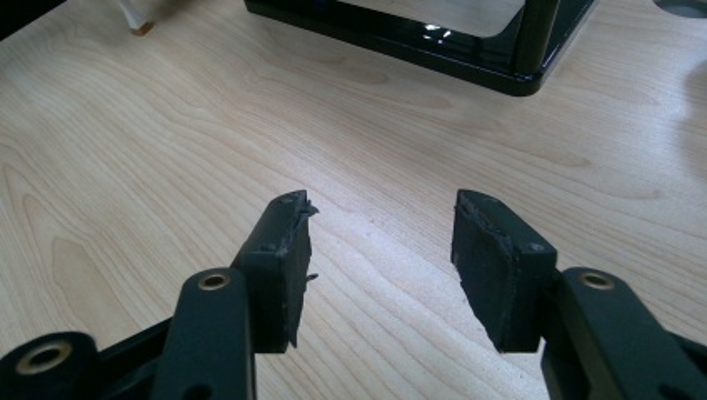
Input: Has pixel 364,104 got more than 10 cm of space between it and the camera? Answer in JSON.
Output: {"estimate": true}
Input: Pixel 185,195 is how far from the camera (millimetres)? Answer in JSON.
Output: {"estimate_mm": 231}
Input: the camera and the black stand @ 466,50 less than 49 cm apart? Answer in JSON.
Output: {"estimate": true}
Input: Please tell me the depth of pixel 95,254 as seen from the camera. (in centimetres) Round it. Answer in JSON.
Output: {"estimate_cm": 22}
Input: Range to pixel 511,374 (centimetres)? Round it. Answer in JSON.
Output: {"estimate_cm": 15}
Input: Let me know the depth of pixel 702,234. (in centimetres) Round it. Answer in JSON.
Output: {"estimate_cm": 16}
